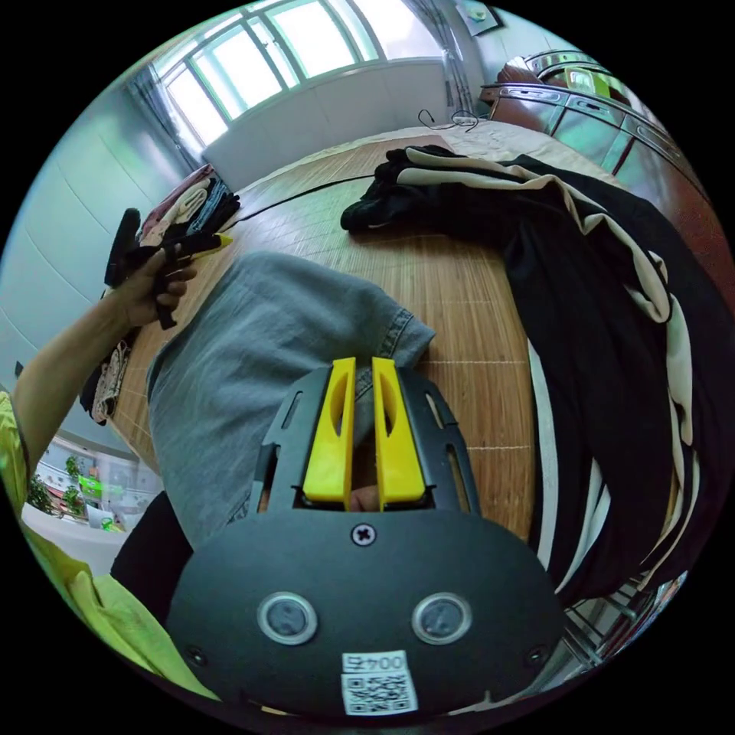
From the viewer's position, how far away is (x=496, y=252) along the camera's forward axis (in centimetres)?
23.1

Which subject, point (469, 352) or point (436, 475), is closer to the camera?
point (436, 475)

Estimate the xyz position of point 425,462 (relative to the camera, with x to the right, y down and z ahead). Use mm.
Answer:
(19, 31, 69)

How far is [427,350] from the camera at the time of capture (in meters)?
0.200

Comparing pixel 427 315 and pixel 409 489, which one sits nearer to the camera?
pixel 409 489

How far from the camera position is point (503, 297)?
0.202 m

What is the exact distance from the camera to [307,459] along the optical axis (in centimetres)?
6.9

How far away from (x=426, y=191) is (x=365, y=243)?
125mm

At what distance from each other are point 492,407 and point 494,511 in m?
0.084

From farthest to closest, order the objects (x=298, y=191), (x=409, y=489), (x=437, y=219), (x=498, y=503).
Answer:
(x=298, y=191)
(x=437, y=219)
(x=498, y=503)
(x=409, y=489)

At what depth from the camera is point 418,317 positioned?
219mm

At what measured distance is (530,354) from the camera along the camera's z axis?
0.160m

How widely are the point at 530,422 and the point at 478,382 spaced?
58mm

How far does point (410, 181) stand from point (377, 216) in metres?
0.082

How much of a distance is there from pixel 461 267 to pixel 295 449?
266 mm

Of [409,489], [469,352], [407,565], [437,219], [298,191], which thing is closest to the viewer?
[407,565]

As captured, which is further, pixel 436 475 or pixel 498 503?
pixel 498 503

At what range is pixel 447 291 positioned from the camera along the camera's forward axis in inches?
8.82

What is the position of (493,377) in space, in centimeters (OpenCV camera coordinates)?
(10.9, 0.3, 17.2)

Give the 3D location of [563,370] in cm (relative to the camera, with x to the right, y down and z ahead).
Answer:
(15.8, -0.3, 13.3)

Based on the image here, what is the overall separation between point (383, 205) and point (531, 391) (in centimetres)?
32.5

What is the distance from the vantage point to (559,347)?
140 millimetres

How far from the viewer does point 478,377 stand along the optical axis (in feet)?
0.578
